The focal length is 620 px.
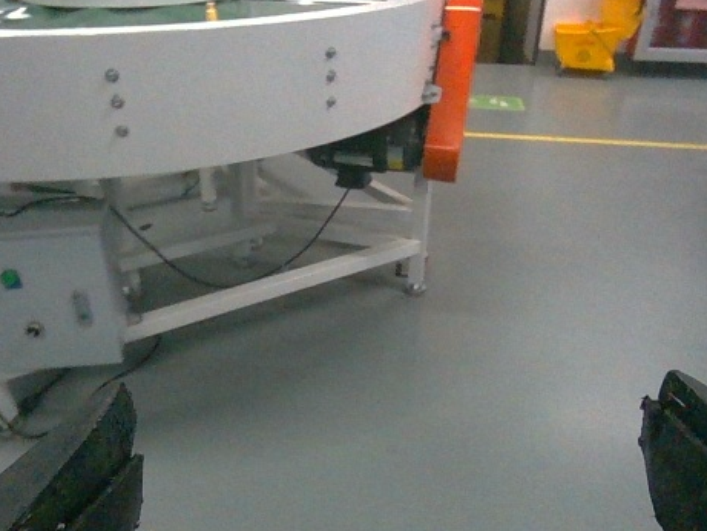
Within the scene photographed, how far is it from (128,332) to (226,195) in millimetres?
1084

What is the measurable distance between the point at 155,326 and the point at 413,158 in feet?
2.428

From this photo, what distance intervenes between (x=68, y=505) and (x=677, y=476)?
0.280 ft

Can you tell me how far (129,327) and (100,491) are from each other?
1416mm

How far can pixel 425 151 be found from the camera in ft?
4.935

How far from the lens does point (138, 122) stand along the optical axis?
1.040 meters

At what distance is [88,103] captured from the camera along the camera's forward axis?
1.005m

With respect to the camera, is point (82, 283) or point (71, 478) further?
point (82, 283)

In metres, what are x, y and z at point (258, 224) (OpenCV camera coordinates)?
(-0.294, -0.125, 1.907)

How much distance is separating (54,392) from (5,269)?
437 mm

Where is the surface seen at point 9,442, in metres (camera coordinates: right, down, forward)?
(-0.756, 0.391, 1.342)

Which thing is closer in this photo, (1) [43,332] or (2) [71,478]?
(2) [71,478]

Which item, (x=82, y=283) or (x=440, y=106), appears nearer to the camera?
(x=82, y=283)

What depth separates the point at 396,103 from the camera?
1.356m

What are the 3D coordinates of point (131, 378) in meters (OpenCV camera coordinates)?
(-0.557, 0.284, 1.540)

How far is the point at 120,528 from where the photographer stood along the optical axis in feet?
0.307

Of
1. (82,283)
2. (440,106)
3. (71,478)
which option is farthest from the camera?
(440,106)

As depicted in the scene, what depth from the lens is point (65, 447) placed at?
0.078m

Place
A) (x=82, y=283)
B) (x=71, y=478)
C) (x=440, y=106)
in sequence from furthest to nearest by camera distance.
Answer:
(x=440, y=106), (x=82, y=283), (x=71, y=478)

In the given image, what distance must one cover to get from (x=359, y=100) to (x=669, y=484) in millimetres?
1197

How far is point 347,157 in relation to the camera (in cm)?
156.9

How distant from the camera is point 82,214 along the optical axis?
1.227m

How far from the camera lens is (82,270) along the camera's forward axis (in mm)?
1214
